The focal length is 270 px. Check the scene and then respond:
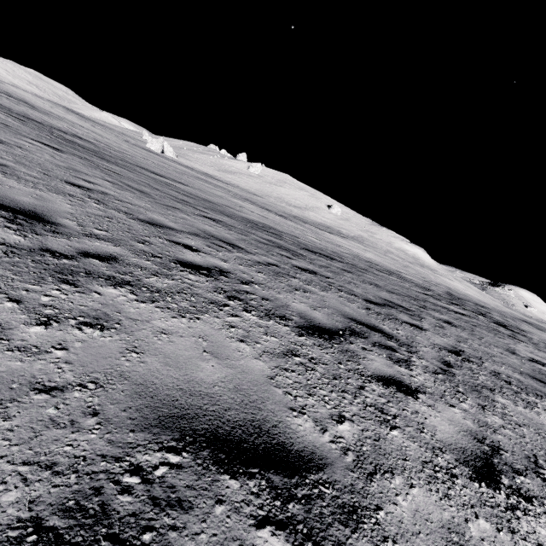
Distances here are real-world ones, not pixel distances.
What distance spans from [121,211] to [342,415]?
18.4 feet

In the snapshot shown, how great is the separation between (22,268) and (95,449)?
6.48 ft

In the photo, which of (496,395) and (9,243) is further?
(496,395)

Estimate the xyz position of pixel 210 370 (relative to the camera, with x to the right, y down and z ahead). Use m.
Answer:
(-0.50, 0.78, 2.19)

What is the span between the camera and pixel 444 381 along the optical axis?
409cm

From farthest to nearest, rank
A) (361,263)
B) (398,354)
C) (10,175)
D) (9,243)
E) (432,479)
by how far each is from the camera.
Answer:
(361,263) → (10,175) → (398,354) → (9,243) → (432,479)

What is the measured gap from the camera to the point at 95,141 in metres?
22.4

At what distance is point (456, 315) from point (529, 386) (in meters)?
7.60

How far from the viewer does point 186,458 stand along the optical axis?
4.78 ft

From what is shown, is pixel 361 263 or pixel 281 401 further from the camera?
pixel 361 263

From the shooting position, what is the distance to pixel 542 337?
23.0 meters

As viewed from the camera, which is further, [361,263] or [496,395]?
[361,263]

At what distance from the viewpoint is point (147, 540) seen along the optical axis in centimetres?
109

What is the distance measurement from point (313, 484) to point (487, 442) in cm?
252

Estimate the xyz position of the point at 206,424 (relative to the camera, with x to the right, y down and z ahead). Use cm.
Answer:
(-42, 95, 171)

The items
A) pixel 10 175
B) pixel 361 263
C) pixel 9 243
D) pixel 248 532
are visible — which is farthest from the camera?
pixel 361 263

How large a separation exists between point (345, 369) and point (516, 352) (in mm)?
10147

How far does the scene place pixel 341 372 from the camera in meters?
3.07

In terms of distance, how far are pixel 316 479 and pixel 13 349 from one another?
6.53 ft

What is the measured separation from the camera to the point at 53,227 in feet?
11.6

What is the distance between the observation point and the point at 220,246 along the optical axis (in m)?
6.30

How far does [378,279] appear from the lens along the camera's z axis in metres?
13.4

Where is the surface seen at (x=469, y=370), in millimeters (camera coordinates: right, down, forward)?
(3734, 1855, 5184)
